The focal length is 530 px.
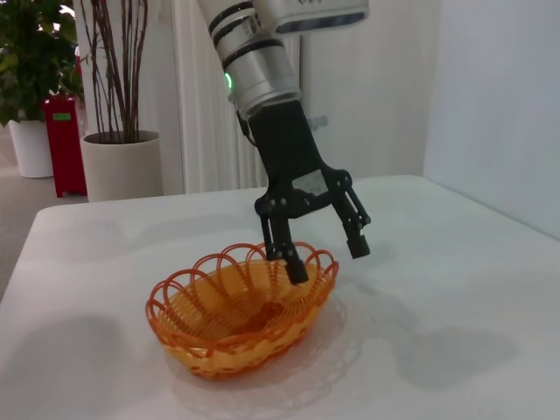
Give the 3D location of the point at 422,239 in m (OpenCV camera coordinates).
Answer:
(0.161, 0.033, 0.625)

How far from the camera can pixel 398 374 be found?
0.379 m

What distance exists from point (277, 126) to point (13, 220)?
104.58 inches

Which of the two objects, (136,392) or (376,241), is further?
(376,241)

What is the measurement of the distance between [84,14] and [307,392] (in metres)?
2.269

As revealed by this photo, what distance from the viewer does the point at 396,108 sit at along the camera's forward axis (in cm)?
118.0

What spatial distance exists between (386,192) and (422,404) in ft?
1.593

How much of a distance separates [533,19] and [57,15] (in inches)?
112.22

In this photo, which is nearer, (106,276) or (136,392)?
(136,392)

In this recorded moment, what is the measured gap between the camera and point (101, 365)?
1.292 ft

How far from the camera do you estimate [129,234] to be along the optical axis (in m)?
0.646

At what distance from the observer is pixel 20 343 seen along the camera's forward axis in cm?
42.3

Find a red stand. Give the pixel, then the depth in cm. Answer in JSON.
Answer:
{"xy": [66, 141], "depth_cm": 300.8}

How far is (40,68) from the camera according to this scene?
9.776 feet

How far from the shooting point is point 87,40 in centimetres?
235.6

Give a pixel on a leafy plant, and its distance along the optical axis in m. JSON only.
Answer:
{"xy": [31, 79], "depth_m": 2.987}

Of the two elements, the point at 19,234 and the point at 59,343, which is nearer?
the point at 59,343

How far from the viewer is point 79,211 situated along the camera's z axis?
733 mm

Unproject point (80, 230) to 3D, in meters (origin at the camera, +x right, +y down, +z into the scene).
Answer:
(-0.256, 0.024, 0.663)
